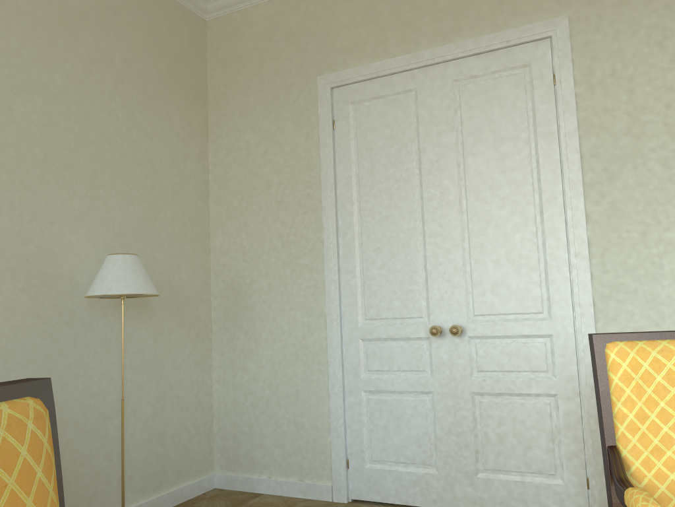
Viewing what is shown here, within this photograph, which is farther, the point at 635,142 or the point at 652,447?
the point at 635,142

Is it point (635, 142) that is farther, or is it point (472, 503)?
point (472, 503)

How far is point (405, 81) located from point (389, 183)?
2.19 ft

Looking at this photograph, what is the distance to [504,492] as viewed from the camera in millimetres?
3300

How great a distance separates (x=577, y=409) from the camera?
3.16 m

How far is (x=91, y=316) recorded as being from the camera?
3.34m

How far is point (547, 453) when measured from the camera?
127 inches

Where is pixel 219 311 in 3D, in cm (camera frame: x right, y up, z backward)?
(-86, -43, -427)

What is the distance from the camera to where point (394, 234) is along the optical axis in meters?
3.72

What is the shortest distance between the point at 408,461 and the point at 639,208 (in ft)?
6.43

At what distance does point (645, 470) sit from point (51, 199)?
3.00 m

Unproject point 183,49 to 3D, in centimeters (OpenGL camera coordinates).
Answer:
(-112, 149, -427)

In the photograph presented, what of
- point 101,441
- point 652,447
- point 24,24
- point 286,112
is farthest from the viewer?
point 286,112

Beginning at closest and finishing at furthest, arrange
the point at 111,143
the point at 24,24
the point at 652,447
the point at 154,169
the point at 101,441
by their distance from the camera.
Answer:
the point at 652,447
the point at 24,24
the point at 101,441
the point at 111,143
the point at 154,169

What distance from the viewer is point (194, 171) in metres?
4.26

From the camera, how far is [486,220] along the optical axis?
3469mm

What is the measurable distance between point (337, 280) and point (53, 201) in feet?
5.72

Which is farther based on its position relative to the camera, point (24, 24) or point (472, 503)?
point (472, 503)

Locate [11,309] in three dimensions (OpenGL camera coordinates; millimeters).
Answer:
(-1623, -281, -2910)

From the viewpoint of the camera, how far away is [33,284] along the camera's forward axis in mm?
3032

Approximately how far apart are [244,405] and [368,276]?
130 cm

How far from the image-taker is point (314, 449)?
12.6 ft

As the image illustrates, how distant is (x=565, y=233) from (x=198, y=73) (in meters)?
2.86
